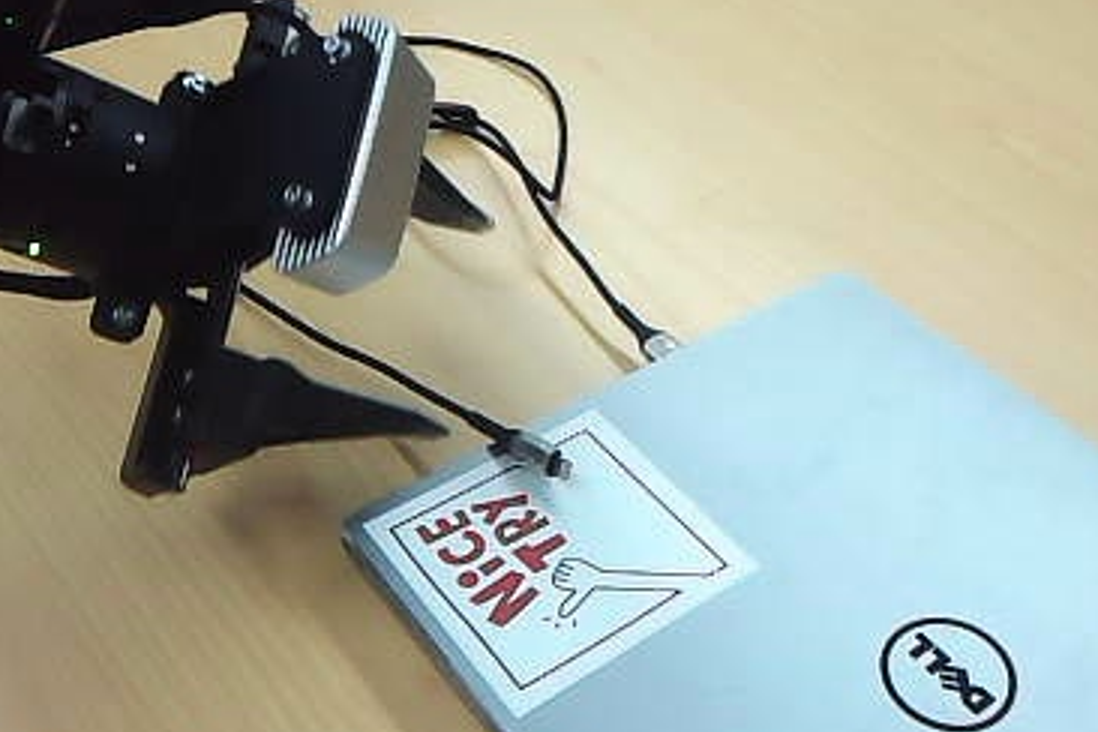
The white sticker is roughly 0.088 metres across.
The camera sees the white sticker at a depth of 0.420 metres.
